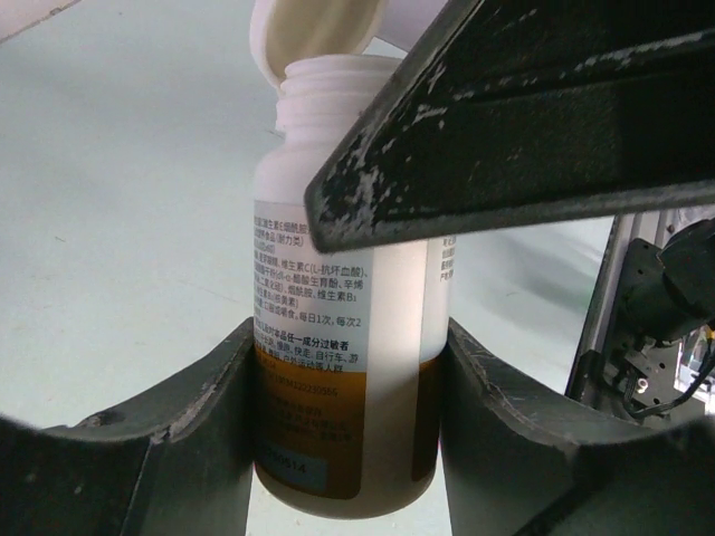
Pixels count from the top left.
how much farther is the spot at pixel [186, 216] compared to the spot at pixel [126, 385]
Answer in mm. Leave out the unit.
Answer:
88
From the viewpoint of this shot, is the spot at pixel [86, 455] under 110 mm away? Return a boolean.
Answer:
True
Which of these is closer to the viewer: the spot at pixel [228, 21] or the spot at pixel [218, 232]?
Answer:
spot at pixel [218, 232]
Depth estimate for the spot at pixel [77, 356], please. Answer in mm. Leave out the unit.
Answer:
379
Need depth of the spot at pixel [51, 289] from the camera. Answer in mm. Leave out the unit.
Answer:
403
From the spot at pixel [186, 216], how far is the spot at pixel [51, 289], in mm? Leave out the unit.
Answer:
129
